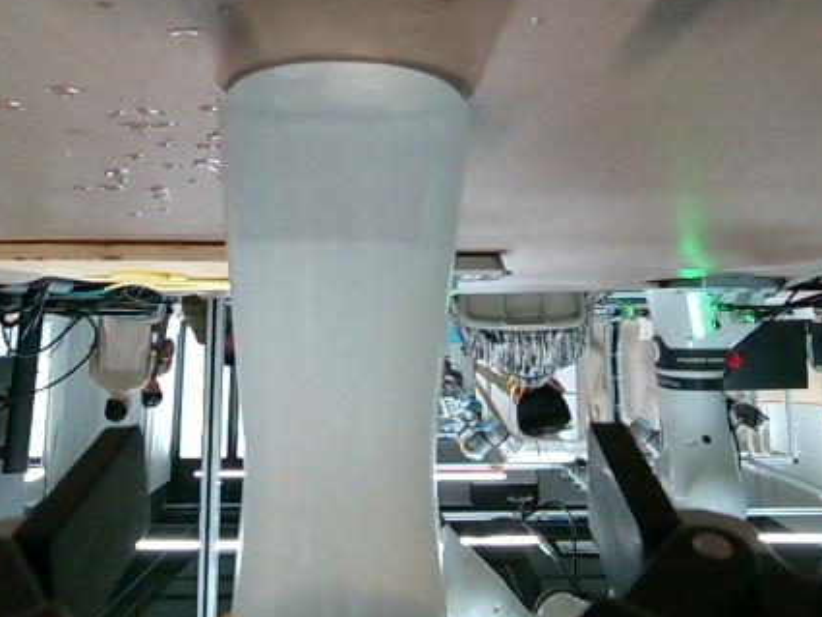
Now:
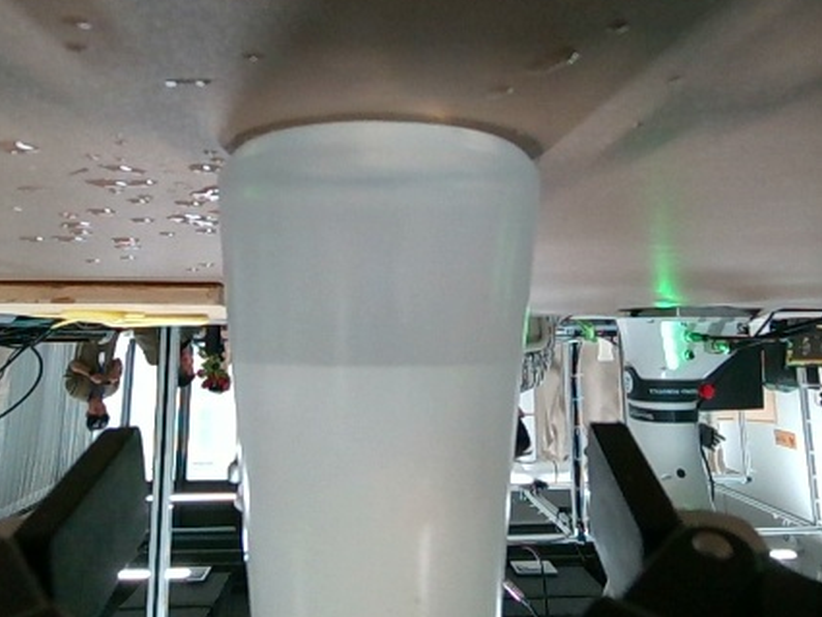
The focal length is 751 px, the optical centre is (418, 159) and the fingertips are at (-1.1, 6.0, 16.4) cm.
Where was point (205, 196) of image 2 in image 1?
[218, 138]
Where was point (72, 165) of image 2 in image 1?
[109, 108]
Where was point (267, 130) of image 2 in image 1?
[250, 72]
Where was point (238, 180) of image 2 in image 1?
[231, 110]
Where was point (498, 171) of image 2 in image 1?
[428, 101]
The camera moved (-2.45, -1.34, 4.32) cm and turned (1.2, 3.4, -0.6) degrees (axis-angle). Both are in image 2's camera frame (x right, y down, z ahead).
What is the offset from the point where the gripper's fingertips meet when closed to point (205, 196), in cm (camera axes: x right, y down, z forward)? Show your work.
In image 1: (218, 138)
Lens distortion: small
With the camera's turn undone = (218, 138) rotated by (-1.2, -3.4, 0.6) degrees = (170, 151)
Shift in y = 151 − 196 = -45 px
Pixels from centre = 151 − 159 = -8 px
Depth = (focal length × move down − pixels from centre × move ahead) ÷ shift = (751 × (-1.34) − (-8) × 4.32) ÷ (-45) = (-1006.34 − (-34.56)) ÷ (-45) = -971.78 ÷ (-45) = 21.6 cm
Right of the camera = (x − centre x) × depth ÷ focal length = (205 − 418) × 21.6 ÷ 751 = -6.1 cm
Down from the camera = (y − centre y) × depth ÷ focal length = (196 − 159) × 21.6 ÷ 751 = 1.1 cm
Offset = (right, down, depth) − fingertips = (-6.1, 1.1, 21.6) − (-1.1, 6.0, 16.4) = (-5.0, -4.9, 5.2) cm
Between the fingers? no
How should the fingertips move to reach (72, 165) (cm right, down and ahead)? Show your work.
In image 1: (109, 108)
Lens distortion: small
With the camera's turn undone = (109, 108) rotated by (-1.2, -3.4, 0.6) degrees = (56, 119)
Shift in y = 119 − 165 = -46 px
Pixels from centre = 119 − 159 = -40 px
Depth = (focal length × move down − pixels from centre × move ahead) ÷ shift = (751 × (-1.34) − (-40) × 4.32) ÷ (-46) = (-1006.34 − (-172.8)) ÷ (-46) = -833.54 ÷ (-46) = 18.1 cm
Right of the camera = (x − centre x) × depth ÷ focal length = (72 − 418) × 18.1 ÷ 751 = -8.3 cm
Down from the camera = (y − centre y) × depth ÷ focal length = (165 − 159) × 18.1 ÷ 751 = 0.1 cm
Offset = (right, down, depth) − fingertips = (-8.3, 0.1, 18.1) − (-1.1, 6.0, 16.4) = (-7.2, -5.9, 1.7) cm
Between the fingers? no
